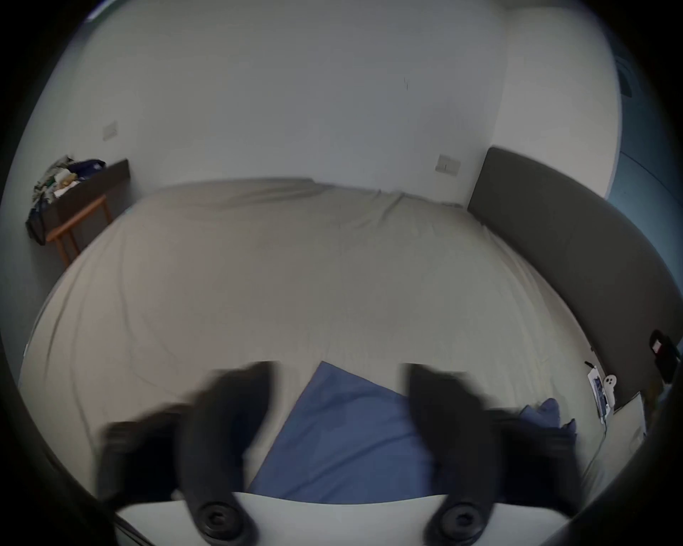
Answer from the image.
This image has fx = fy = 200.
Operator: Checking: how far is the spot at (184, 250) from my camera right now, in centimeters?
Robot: Somewhere near 43.5 centimeters.
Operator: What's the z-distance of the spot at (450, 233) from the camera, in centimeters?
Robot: I'd say 77.1 centimeters.
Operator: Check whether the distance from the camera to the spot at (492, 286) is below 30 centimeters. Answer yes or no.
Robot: No
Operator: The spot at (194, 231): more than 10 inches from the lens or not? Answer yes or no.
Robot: Yes
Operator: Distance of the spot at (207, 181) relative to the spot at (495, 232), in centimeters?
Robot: Best guess: 164.3 centimeters.
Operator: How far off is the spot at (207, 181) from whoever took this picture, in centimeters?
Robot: 88.0 centimeters from the camera.
